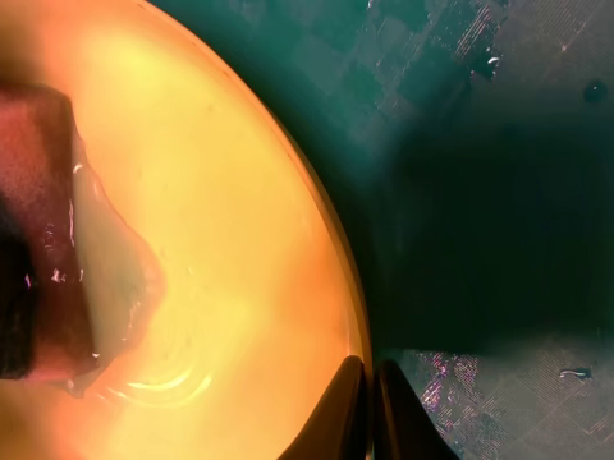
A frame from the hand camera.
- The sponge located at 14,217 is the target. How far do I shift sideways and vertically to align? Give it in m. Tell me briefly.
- Just 0.111 m to the left and 0.021 m up.
